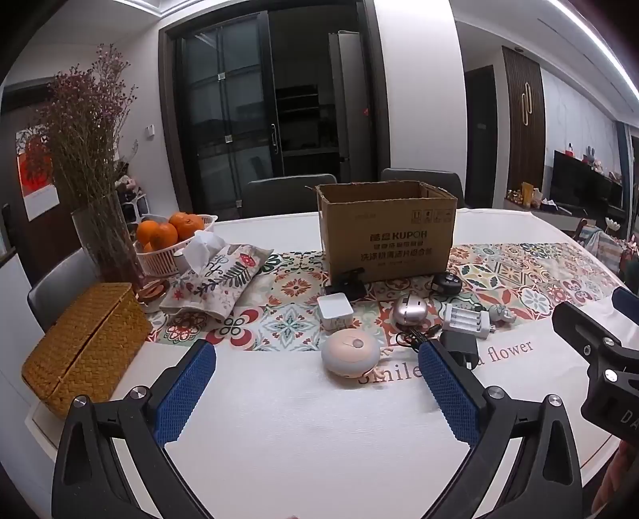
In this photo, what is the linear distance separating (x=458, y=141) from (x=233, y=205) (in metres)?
1.696

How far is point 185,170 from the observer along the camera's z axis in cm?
155.9

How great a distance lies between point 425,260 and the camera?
1.335 feet

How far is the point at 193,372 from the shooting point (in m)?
0.086

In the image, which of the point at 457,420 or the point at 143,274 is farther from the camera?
the point at 143,274

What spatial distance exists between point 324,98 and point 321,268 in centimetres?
156.6

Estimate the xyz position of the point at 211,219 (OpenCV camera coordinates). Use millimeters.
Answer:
(-296, -146, 633)

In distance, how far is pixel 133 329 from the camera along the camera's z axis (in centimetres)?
30.5

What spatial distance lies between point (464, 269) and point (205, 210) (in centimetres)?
182.5

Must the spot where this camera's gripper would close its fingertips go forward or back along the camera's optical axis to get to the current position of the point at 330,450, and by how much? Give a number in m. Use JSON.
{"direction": "forward", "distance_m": 0.063}

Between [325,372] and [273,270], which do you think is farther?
[273,270]

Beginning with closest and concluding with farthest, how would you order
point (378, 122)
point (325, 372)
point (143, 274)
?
point (325, 372) → point (143, 274) → point (378, 122)

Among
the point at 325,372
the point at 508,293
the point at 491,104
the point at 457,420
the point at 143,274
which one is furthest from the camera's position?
the point at 491,104

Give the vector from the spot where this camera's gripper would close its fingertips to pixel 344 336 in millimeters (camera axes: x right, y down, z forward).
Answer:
(34, 43, 152)

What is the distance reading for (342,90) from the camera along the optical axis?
4.481 feet

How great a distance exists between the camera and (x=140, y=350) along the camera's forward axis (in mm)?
313

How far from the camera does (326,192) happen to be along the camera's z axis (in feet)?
1.548

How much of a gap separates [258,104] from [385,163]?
0.941 metres

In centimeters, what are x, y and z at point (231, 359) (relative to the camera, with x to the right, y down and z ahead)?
(-11.5, 11.8, 30.4)

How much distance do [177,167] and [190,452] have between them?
1830mm

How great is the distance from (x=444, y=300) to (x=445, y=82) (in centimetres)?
160.1

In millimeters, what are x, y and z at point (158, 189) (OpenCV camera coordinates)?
(-1210, -629, 1524)

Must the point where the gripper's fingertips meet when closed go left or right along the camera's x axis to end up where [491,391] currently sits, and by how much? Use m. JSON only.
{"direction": "right", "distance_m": 0.061}

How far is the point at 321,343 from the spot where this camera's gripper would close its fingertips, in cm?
19.8

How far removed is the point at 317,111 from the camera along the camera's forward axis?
1.510 metres

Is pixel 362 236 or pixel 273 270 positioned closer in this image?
pixel 362 236

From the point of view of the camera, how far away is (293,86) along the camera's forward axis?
1.370 metres
